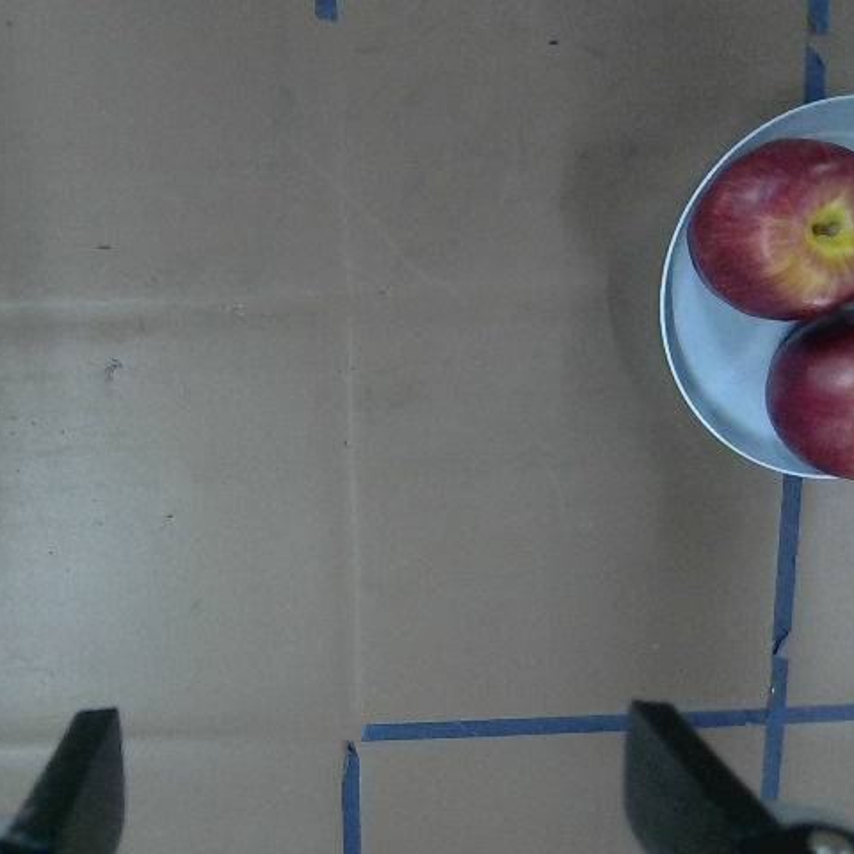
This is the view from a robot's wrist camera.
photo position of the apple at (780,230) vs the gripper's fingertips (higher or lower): higher
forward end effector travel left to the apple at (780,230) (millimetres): 195
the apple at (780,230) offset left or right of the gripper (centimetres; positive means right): +18.5
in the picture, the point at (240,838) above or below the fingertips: below
